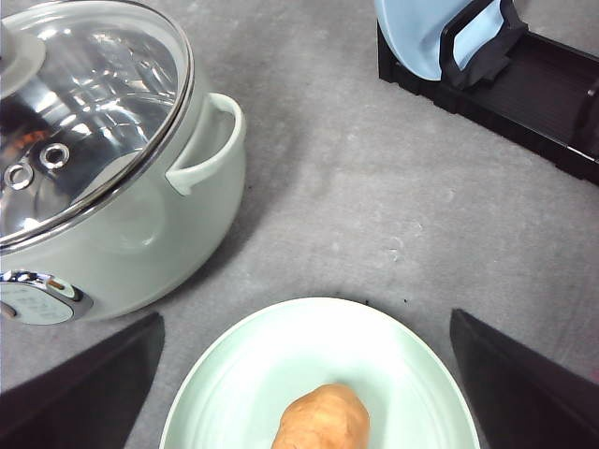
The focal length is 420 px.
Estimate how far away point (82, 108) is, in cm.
40.3
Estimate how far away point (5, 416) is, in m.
0.072
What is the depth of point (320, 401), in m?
0.247
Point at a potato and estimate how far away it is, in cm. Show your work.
Location: (329, 418)
Edge pixels: (282, 416), (368, 416)
Span in the image = 368 - 282 = 86 px
Physical span ≈ 5.2 cm
Distance = focal length · physical span / span in the image = 420 · 5.2 / 86 = 25.4 cm
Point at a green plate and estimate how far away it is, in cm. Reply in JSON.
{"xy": [298, 345], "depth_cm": 31.3}
